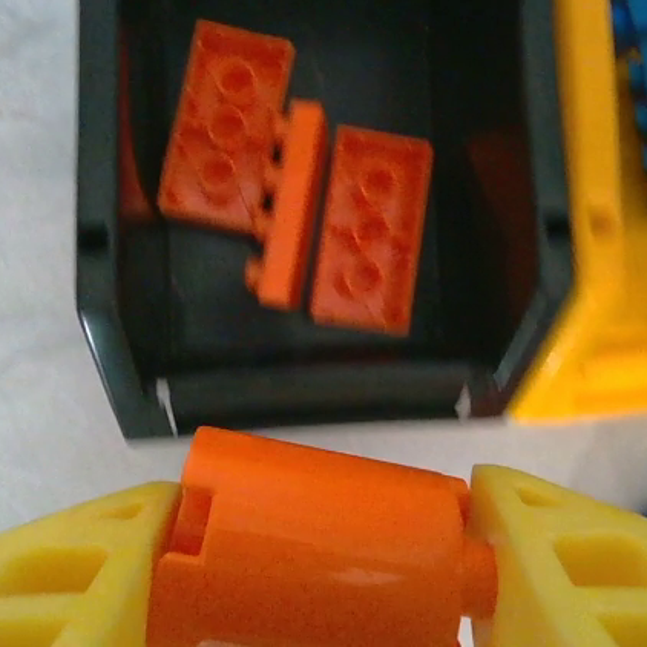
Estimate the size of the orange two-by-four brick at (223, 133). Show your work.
True span ≈ 6.5 cm
Endpoints: (203, 223), (248, 30)
Span in pixels = √((248 − 203)² + (223 − 30)²) = 198 px
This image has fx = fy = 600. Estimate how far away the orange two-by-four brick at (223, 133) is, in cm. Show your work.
Depth = focal length × true span ÷ span in pixels = 600 × 6.5 ÷ 198 = 19.7 cm
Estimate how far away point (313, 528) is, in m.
0.068
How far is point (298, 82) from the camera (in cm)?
22.2
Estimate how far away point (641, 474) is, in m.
0.230
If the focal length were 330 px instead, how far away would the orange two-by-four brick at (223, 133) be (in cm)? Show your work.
Depth = focal length × true span ÷ span in pixels = 330 × 6.5 ÷ 198 = 10.8 cm
